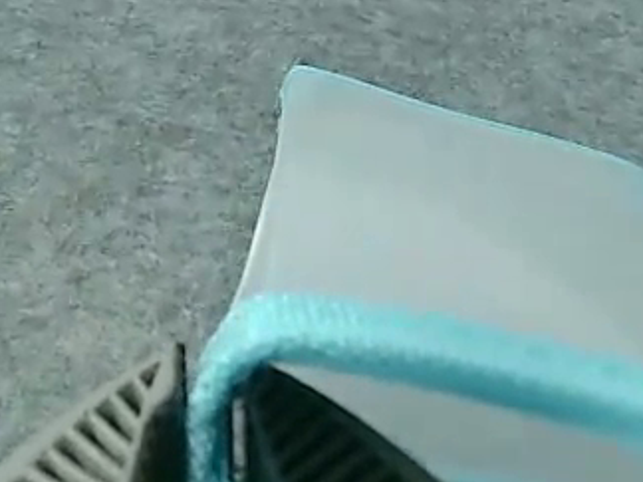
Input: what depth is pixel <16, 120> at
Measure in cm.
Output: In camera coordinates, pixel <16, 120> has a depth of 32.8 cm.
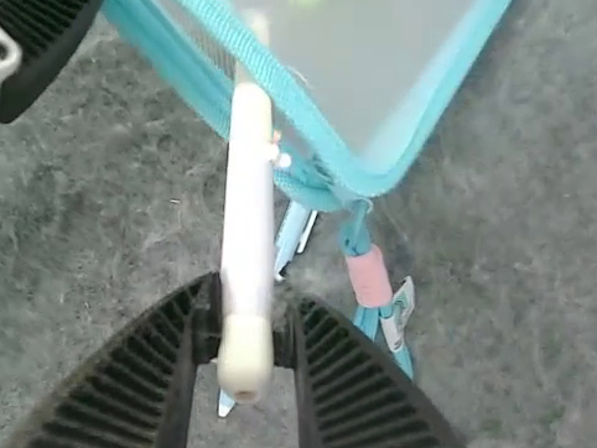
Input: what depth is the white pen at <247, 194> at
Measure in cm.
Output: In camera coordinates, the white pen at <247, 194> has a depth of 14.7 cm.
